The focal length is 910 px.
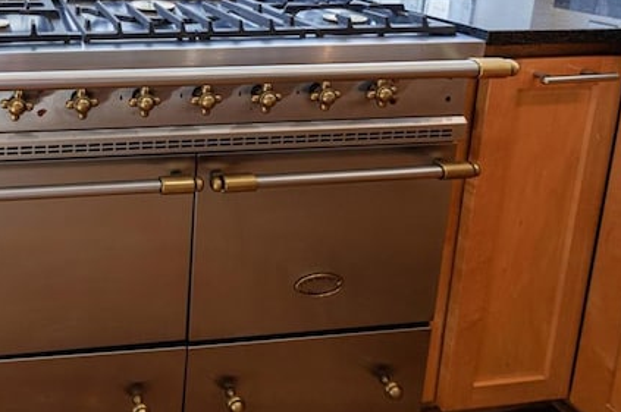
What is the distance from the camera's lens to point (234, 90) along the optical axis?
53.4 inches

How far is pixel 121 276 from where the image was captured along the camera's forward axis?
4.70 ft

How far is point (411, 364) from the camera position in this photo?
167 centimetres

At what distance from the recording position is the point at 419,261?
5.24ft

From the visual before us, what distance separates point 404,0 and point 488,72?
477 mm

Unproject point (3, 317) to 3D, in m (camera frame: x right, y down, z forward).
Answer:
(-0.47, 0.17, 1.40)

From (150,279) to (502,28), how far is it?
0.70 m

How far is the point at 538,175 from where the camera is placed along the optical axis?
1.60m

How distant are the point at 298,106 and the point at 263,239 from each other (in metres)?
0.23

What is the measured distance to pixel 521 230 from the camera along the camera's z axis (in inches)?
64.3

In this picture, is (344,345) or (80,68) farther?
(344,345)

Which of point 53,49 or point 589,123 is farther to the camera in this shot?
point 589,123

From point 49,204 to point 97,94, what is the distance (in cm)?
19

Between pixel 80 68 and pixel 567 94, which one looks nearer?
pixel 80 68

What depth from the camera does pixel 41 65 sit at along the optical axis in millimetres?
1247

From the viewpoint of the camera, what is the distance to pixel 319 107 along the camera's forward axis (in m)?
1.41

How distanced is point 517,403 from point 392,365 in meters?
0.29

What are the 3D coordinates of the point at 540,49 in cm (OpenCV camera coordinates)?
(38, -26, 151)

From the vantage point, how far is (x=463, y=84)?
148 cm

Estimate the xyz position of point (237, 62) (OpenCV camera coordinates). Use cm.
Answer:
(-11, -21, 134)

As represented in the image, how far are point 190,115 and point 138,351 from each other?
41 cm
